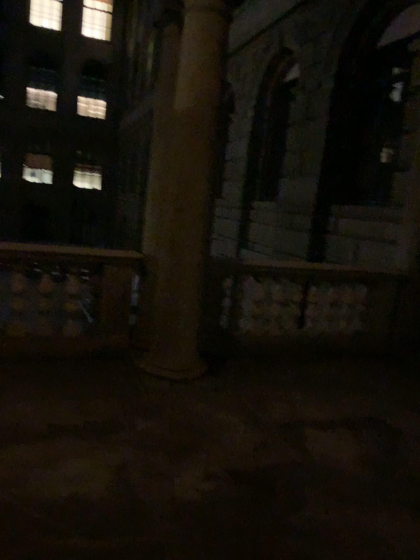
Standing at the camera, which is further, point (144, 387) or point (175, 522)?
point (144, 387)

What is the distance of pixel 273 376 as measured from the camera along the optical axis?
428cm

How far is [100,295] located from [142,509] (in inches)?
89.5

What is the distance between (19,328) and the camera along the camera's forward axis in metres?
4.03

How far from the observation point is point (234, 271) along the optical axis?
15.0 feet

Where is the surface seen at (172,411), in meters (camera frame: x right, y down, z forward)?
(-0.27, 1.00, 3.38)

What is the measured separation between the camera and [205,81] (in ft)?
11.4

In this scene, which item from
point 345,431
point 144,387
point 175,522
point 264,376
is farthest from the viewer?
point 264,376

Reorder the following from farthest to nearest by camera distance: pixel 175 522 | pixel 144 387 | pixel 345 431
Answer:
pixel 144 387 → pixel 345 431 → pixel 175 522

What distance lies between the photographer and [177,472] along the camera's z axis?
262 cm

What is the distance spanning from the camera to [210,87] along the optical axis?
3451 mm

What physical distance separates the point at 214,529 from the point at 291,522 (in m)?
0.40

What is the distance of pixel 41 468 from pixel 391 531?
1.85 metres

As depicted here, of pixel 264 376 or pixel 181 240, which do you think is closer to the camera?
pixel 181 240

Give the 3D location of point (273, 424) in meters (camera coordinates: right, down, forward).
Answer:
(0.46, 1.08, 3.34)

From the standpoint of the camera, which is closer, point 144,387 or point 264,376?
point 144,387

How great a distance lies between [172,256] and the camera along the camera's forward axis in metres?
3.67

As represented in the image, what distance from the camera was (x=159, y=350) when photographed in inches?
151

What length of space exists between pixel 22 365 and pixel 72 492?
1802mm

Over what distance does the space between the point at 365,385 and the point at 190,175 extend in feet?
8.26

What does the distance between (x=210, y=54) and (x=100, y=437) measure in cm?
279

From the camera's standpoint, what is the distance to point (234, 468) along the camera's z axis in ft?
8.93

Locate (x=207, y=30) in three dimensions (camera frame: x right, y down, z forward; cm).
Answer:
(-1, -180, 343)
